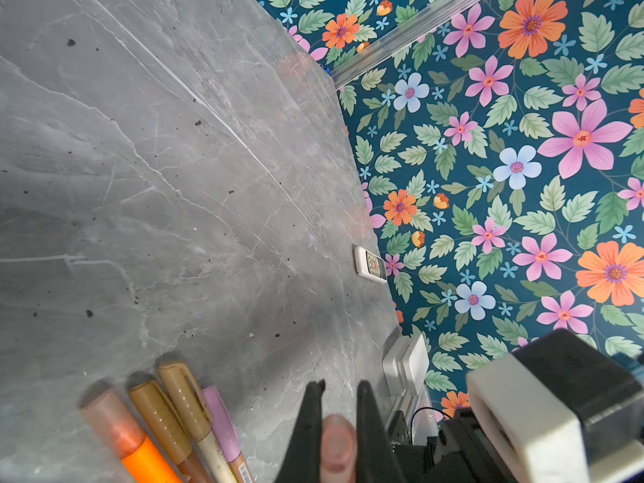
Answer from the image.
how much do we shift the wrist sideways to center the fingers on the cap seen at column 225, row 431
A) right: 94 millimetres B) left: 94 millimetres
Answer: B) left: 94 millimetres
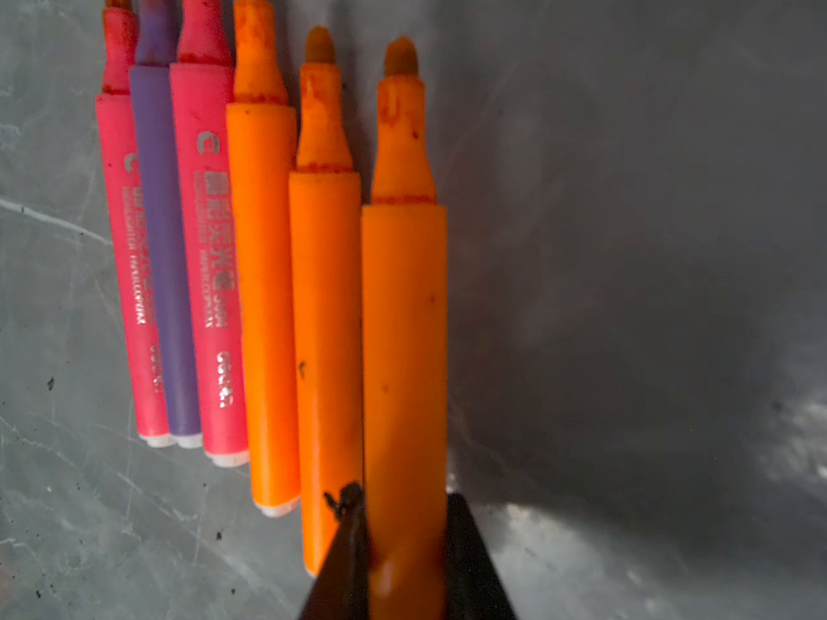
how much do we shift the wrist sideways to center the fingers on the orange pen seen at column 416, row 542
Answer: Right: 3 millimetres
